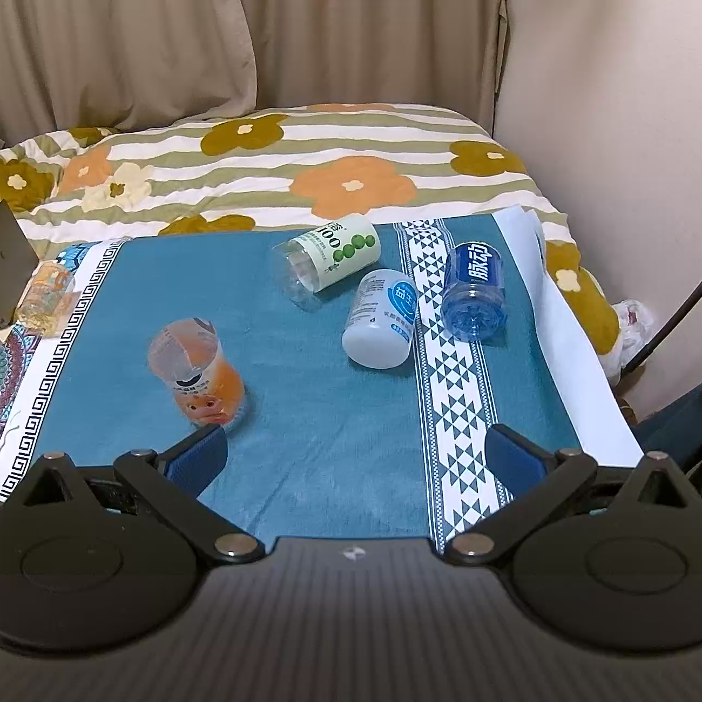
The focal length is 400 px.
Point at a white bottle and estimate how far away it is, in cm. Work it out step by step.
Pixel: (378, 335)
Edges: (371, 368), (389, 269)
Size in the image = sqrt((389 - 371)^2 + (368 - 269)^2) = 101 px
Physical size ≈ 9.1 cm
Depth = focal length * physical size / size in the image = 400 * 9.1 / 101 = 36.0 cm
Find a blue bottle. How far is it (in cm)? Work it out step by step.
Pixel: (474, 293)
Edges: (442, 294), (504, 289)
Size in the image = sqrt((504 - 442)^2 + (294 - 289)^2) = 62 px
Physical size ≈ 6.0 cm
Depth = focal length * physical size / size in the image = 400 * 6.0 / 62 = 38.7 cm
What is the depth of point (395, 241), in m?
0.49
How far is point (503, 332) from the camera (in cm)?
40.0
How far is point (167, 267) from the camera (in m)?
0.47
